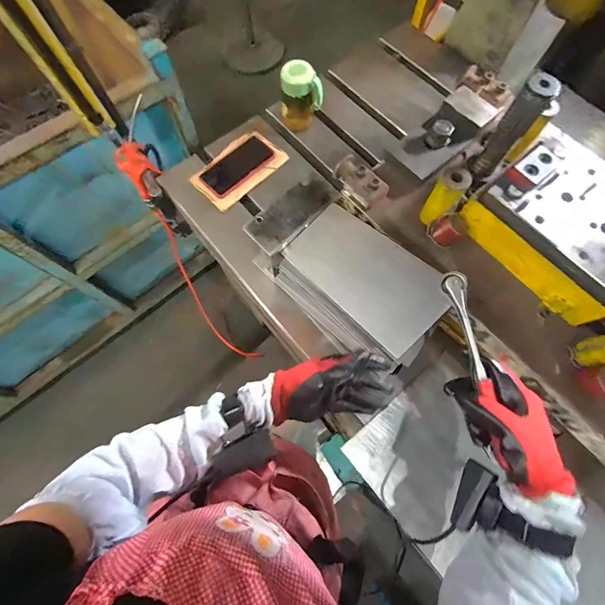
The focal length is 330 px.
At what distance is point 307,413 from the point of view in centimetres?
42.0

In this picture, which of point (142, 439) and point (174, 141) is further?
point (174, 141)

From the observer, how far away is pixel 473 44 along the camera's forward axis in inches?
32.36

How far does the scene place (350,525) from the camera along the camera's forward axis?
4.115 feet

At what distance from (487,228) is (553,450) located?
1.000 feet

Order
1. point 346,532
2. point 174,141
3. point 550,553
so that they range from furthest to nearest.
1. point 346,532
2. point 174,141
3. point 550,553

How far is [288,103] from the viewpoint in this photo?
2.374ft

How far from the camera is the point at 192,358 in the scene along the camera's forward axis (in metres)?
1.714

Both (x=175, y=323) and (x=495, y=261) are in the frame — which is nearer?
(x=495, y=261)

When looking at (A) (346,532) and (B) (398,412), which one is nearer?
(B) (398,412)

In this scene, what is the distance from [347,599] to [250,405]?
1.036 feet

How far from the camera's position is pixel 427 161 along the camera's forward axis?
1.824ft

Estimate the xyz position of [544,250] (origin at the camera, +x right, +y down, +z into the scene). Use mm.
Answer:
(333, -72, 450)

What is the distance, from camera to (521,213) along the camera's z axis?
450 mm

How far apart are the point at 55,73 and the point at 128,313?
45.64 inches

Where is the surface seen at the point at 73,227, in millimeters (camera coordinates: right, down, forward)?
(-710, -232, 1013)

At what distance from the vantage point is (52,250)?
1024mm

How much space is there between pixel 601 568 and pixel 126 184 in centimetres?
136.0

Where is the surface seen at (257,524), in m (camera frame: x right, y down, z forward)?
(-0.042, 0.207, 0.305)

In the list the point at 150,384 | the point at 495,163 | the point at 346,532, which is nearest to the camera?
the point at 495,163

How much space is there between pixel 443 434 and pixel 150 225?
3.726 ft

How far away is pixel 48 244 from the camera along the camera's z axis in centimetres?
100.5

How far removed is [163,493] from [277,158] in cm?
65.2
